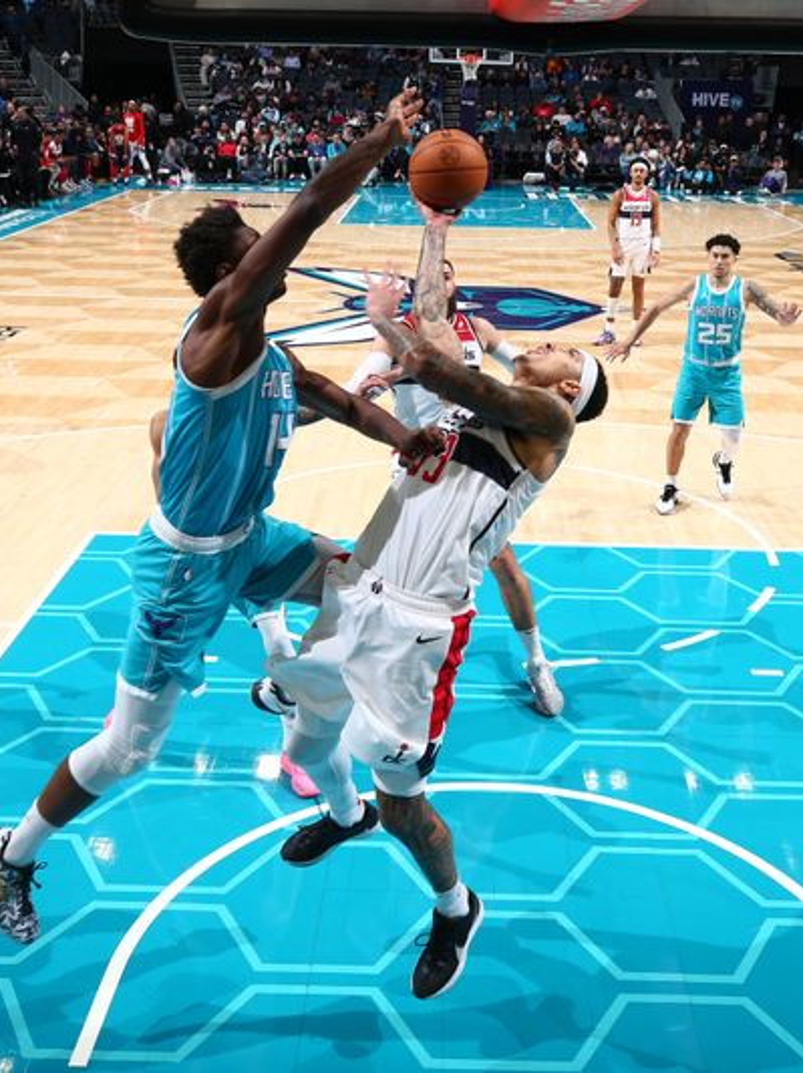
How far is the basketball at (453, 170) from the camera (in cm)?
409.0
